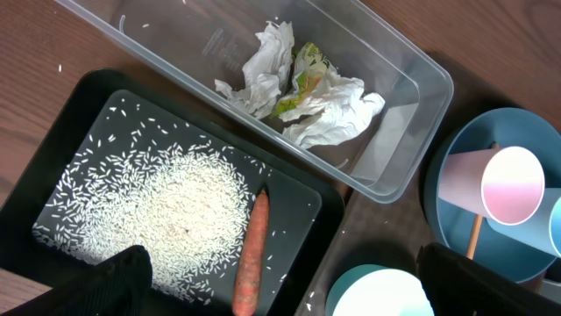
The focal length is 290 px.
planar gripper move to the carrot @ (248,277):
Left by 33 mm, then down by 160 mm.
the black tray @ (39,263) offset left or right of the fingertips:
Left by 220 mm.
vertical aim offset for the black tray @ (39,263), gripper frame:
Down by 126 mm.
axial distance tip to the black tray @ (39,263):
116 mm.
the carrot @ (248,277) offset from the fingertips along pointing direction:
132 mm.
